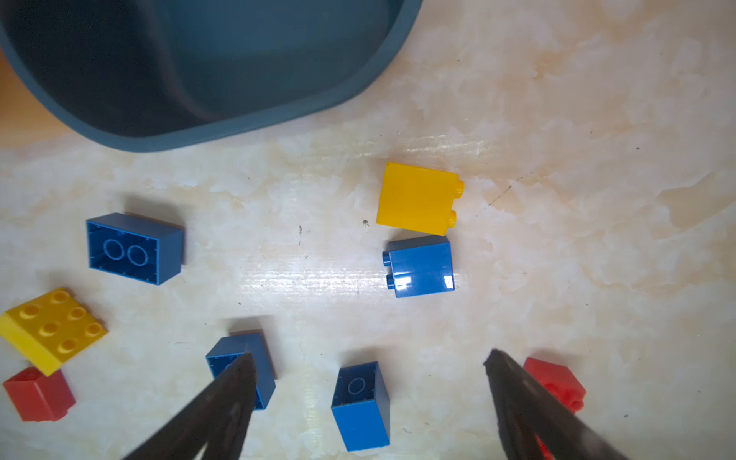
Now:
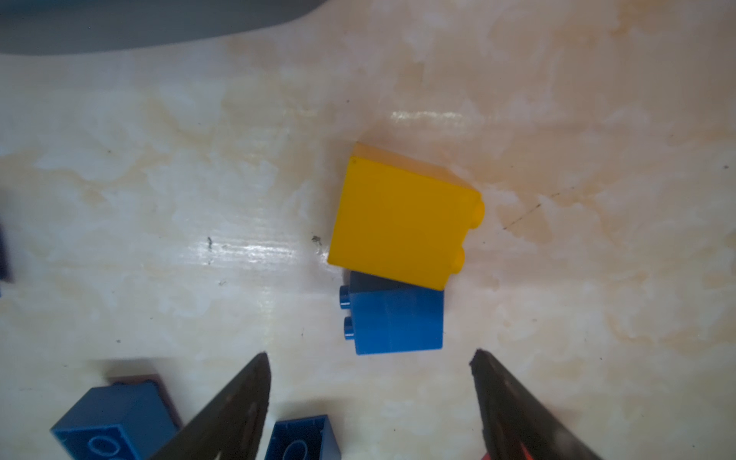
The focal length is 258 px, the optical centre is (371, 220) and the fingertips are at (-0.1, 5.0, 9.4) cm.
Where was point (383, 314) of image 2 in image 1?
[412, 265]
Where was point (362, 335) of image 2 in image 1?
[399, 283]
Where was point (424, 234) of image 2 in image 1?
[429, 201]
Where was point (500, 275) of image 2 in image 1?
[492, 239]
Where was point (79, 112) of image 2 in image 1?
[236, 158]
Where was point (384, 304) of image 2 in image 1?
[412, 257]
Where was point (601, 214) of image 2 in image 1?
[556, 189]
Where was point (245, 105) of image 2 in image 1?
[324, 145]
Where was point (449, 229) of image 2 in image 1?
[442, 197]
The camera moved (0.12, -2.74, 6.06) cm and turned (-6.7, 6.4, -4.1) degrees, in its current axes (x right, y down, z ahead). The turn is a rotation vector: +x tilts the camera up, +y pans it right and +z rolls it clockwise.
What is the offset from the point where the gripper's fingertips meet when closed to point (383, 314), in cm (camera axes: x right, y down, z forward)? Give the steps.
In image 1: (412, 265)
Lens distortion: small
With the camera's turn undone = (412, 265) rotated by (6.7, -6.4, 4.1) degrees = (380, 236)
Shift in y = 236 − 314 = -78 px
Pixels from centre = 236 − 220 = 16 px
Depth = (focal length × move down − pixels from centre × move ahead) ÷ shift = (258 × (-2.74) − 16 × 6.06) ÷ (-78) = (-706.92 − 96.96) ÷ (-78) = -803.88 ÷ (-78) = 10.3 cm
Right of the camera ≈ 0.5 cm
Down from the camera ≈ 3.5 cm
Offset = (right, down, depth) − fingertips = (0.5, 3.5, 10.3) − (-0.1, 5.0, 9.4) = (0.6, -1.5, 0.9) cm
Is that point where the fingertips would close? maybe
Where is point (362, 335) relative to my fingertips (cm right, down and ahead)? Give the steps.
In image 1: (399, 283)
Lens distortion: small
With the camera's turn undone = (399, 283) rotated by (6.7, -6.4, 4.1) degrees = (366, 252)
Shift in y = 252 − 335 = -83 px
Pixels from centre = 252 − 220 = 32 px
Depth = (focal length × move down − pixels from centre × move ahead) ÷ shift = (258 × (-2.74) − 32 × 6.06) ÷ (-83) = (-706.92 − 193.92) ÷ (-83) = -900.84 ÷ (-83) = 10.9 cm
Right of the camera ≈ -0.4 cm
Down from the camera ≈ 4.6 cm
Offset = (right, down, depth) − fingertips = (-0.4, 4.6, 10.9) − (-0.1, 5.0, 9.4) = (-0.3, -0.4, 1.5) cm
Is that point where the fingertips would close? no
